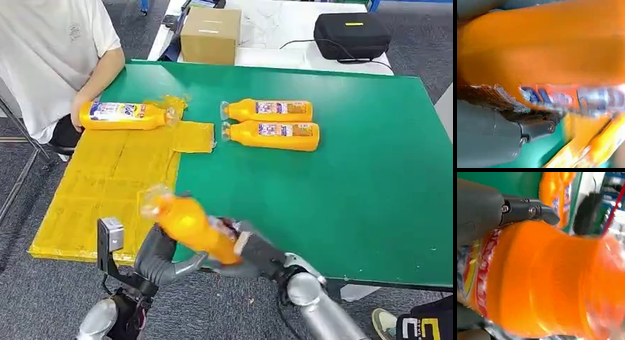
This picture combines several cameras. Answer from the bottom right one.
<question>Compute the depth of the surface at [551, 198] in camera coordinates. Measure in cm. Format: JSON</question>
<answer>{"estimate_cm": 49.6}</answer>
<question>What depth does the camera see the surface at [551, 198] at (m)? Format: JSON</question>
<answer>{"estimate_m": 0.497}</answer>
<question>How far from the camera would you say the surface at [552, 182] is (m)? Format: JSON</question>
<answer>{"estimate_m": 0.476}</answer>
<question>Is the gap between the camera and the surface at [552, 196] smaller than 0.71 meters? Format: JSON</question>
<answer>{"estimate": true}</answer>
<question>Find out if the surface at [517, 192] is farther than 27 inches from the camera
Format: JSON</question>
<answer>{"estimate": false}</answer>
